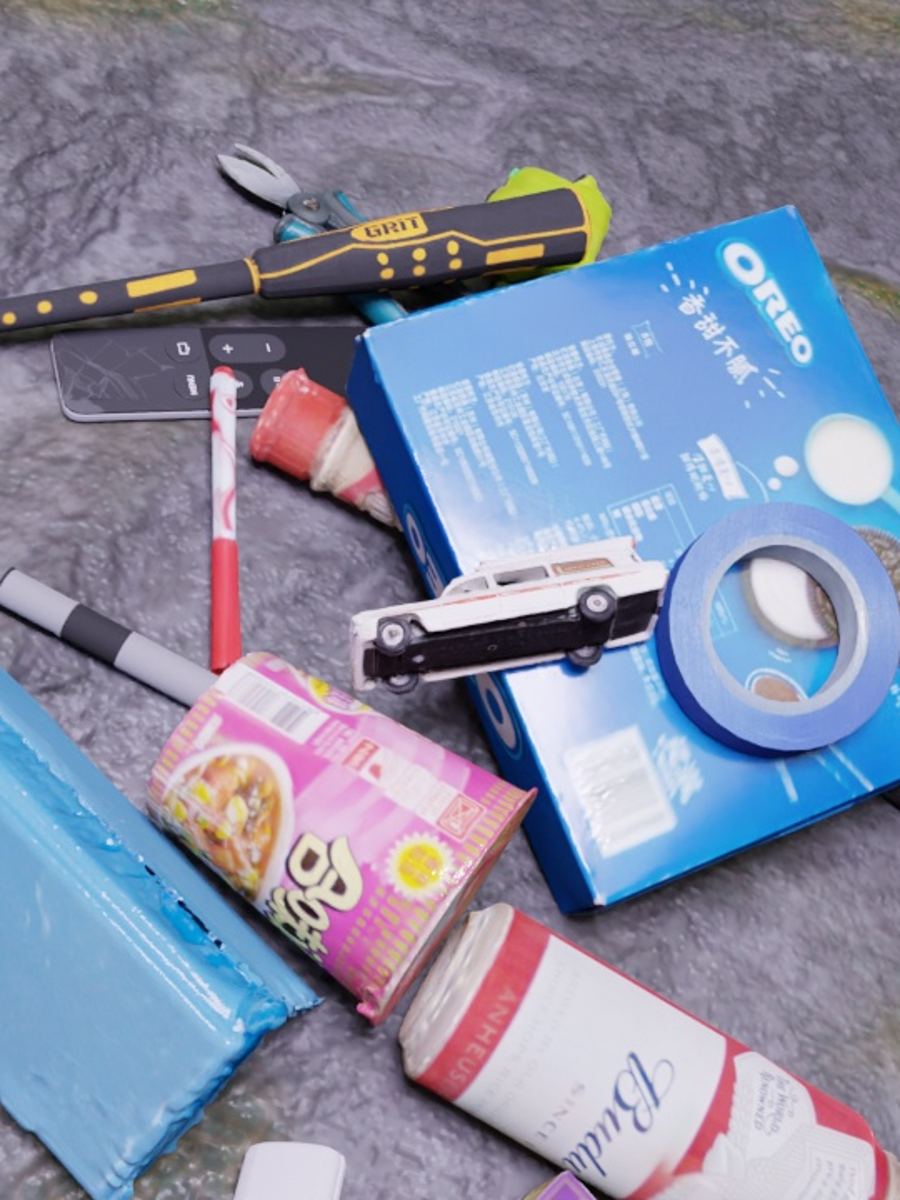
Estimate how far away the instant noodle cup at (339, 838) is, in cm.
52.9
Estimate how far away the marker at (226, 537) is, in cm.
61.7
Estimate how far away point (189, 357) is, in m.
0.661
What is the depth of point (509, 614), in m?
0.521
